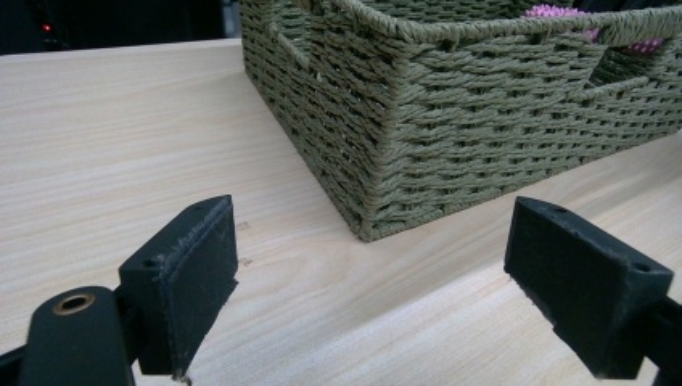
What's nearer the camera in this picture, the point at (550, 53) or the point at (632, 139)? point at (550, 53)
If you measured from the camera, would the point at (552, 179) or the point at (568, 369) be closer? point at (568, 369)
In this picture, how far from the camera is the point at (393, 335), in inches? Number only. 6.7
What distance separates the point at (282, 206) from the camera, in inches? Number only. 9.0
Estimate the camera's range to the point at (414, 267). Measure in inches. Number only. 8.0
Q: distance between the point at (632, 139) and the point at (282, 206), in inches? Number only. 12.5
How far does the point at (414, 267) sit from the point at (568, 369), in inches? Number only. 3.4
